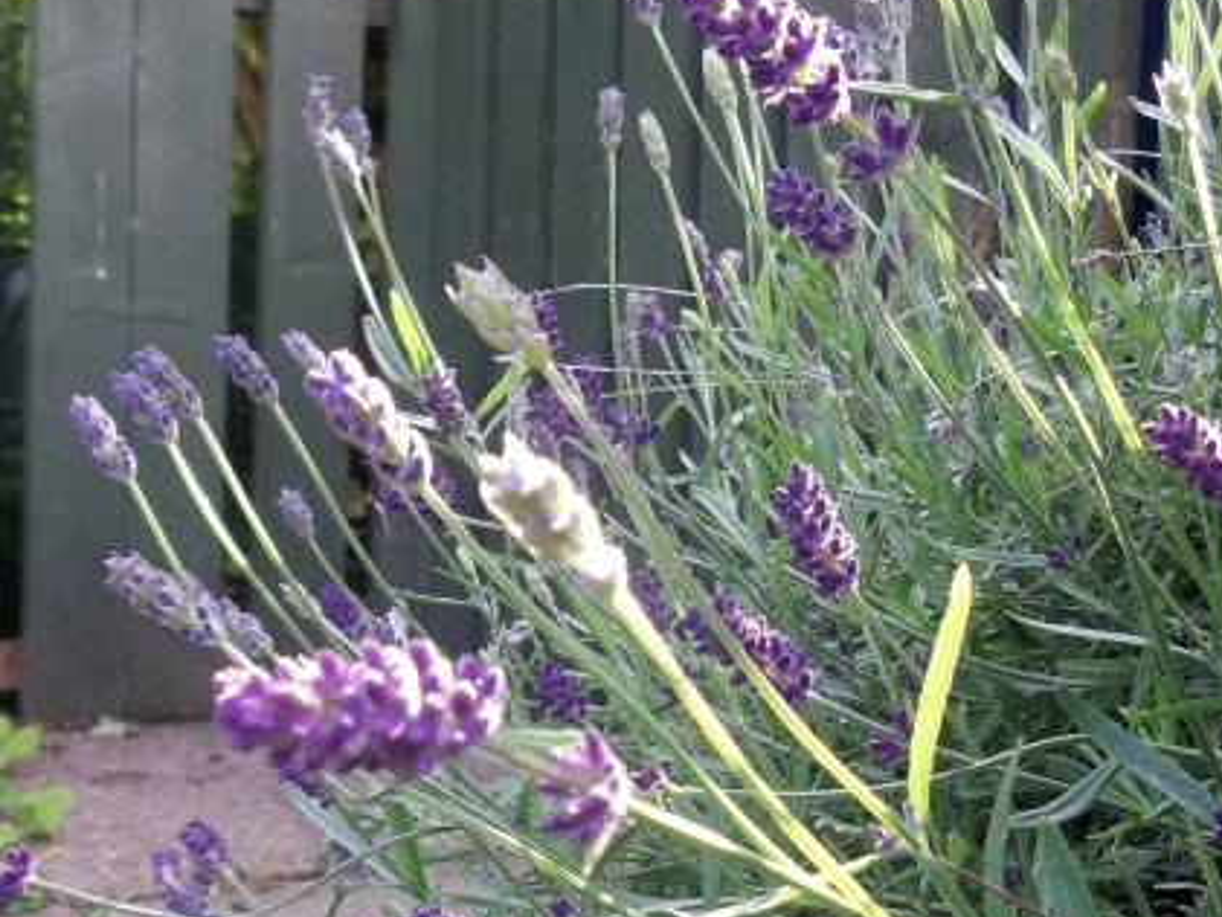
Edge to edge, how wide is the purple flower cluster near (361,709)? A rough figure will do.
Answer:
approximately 16 mm
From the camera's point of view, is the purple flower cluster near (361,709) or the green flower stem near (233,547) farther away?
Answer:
the green flower stem
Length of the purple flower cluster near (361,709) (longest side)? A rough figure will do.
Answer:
approximately 38 mm
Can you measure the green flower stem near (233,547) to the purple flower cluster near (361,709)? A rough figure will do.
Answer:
approximately 168 mm
